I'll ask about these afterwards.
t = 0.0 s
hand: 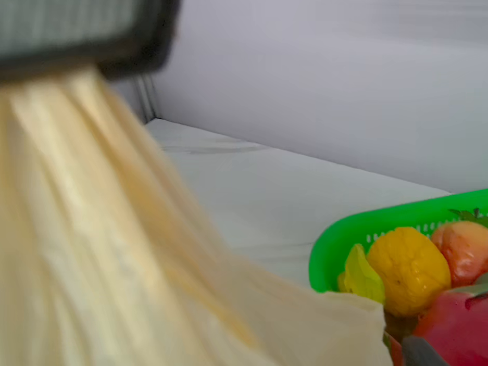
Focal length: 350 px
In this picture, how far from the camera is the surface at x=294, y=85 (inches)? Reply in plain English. Looks like 22.6 inches.
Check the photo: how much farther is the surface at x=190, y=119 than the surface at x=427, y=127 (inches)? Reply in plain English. Around 12.0 inches deeper.
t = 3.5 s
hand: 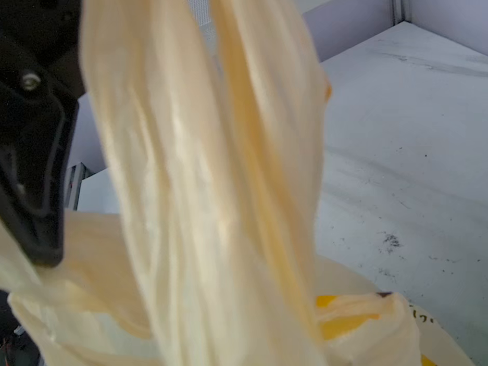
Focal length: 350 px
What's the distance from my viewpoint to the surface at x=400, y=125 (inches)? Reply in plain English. I'd say 19.0 inches.
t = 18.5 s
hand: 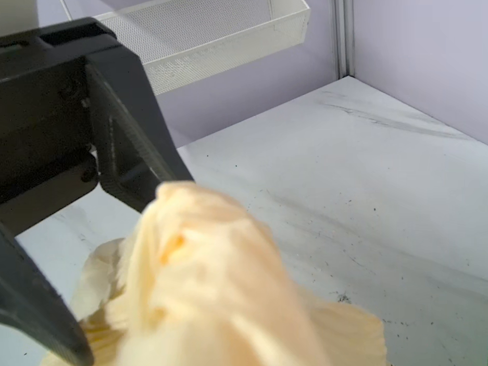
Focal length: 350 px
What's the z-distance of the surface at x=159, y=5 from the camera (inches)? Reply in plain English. Roughly 21.7 inches from the viewpoint.
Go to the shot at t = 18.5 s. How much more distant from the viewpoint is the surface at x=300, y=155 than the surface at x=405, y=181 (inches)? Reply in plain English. It's 3.7 inches deeper.
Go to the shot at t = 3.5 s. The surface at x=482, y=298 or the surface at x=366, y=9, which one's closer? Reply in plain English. That's the surface at x=482, y=298.
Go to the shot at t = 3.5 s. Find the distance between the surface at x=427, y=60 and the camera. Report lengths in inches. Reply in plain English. 22.1 inches, roughly.
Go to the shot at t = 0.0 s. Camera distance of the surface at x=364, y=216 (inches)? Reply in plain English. Around 13.2 inches.
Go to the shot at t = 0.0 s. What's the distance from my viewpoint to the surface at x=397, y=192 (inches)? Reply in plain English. Maybe 19.7 inches.
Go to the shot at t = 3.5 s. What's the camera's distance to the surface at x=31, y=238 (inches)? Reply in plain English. I'd say 3.9 inches.
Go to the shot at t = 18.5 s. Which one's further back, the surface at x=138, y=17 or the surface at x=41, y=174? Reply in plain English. the surface at x=138, y=17
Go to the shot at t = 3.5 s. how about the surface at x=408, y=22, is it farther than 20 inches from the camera Yes.
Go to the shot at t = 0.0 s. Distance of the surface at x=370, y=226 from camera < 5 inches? No.
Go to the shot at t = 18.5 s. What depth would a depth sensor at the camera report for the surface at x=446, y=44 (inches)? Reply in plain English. Somewhere near 19.4 inches.
